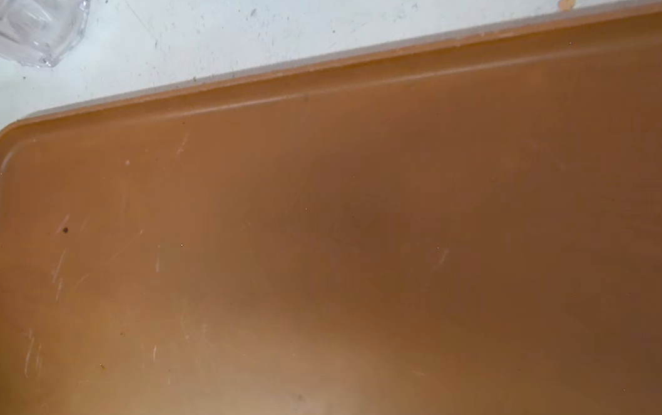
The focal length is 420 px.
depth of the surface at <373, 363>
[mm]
Close to 186 millimetres.
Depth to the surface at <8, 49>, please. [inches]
Close to 7.7 inches.
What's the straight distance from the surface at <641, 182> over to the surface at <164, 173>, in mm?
Looks like 193 millimetres.
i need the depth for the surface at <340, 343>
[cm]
The depth is 18.8 centimetres.
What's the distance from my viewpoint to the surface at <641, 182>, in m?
About 0.188 metres from the camera.
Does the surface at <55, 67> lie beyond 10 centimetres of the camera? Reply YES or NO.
YES.
